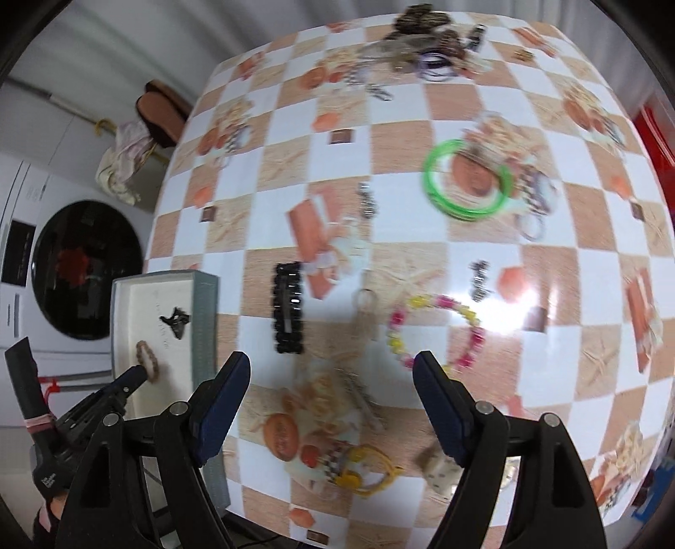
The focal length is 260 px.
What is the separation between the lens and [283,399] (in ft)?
0.718

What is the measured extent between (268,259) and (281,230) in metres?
0.031

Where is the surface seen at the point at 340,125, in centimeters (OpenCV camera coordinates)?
(1.0, -17.4, 23.9)

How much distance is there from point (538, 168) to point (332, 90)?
247 mm

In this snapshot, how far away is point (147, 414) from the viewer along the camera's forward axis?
0.279m

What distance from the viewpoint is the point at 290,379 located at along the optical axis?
0.720 ft

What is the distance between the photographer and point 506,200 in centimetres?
17.5

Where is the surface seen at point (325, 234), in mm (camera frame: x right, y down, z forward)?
(-4, -47, 226)

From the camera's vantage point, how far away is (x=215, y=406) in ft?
0.245

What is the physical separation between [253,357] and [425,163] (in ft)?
0.790

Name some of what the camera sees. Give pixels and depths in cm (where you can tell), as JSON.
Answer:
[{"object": "green bangle", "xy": [466, 179]}, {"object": "black barrette", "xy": [289, 308], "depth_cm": 22.4}, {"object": "pink-and-yellow bead bracelet", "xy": [434, 329]}]

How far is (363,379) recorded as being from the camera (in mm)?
199

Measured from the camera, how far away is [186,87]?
53.9 centimetres

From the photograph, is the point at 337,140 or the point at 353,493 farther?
the point at 337,140

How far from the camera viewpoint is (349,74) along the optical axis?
24.8 centimetres

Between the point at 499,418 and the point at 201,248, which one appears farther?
the point at 201,248

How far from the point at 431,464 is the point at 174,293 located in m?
0.321

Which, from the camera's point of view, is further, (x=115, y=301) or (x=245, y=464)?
(x=115, y=301)
